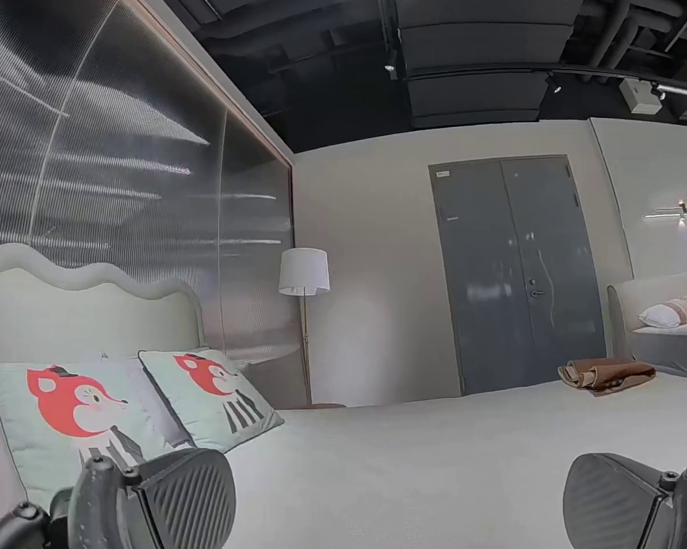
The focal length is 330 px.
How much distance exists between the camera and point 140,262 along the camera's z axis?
4.401 feet

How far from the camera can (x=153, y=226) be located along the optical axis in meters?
1.455

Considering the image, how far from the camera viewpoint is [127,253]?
1.263 m

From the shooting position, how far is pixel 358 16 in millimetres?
2448

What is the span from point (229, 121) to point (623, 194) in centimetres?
374.2

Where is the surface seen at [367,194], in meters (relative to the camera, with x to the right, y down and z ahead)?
(0.225, -0.793, 3.164)

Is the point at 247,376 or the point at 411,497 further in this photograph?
the point at 247,376

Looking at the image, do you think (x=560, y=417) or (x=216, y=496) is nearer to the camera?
(x=216, y=496)

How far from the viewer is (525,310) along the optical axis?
2608 millimetres

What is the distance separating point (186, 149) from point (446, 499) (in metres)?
2.077

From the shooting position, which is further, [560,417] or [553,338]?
[553,338]

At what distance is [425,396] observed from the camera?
2698mm

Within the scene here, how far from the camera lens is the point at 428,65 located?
225.5cm

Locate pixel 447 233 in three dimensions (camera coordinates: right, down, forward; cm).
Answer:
(94.6, -39.3, 290.0)

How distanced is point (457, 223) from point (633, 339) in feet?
6.416

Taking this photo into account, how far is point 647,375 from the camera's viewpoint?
723mm

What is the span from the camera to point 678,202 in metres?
2.230

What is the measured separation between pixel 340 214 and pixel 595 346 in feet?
9.145

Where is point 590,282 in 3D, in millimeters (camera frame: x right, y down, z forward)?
(2296, 36, 2470)

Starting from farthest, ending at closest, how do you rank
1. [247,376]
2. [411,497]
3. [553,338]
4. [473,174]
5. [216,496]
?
1. [473,174]
2. [553,338]
3. [247,376]
4. [411,497]
5. [216,496]

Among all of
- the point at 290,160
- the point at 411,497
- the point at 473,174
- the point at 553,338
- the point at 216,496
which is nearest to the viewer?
the point at 216,496

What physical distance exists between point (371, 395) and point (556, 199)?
259.0 centimetres

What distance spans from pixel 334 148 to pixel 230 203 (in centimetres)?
156.3
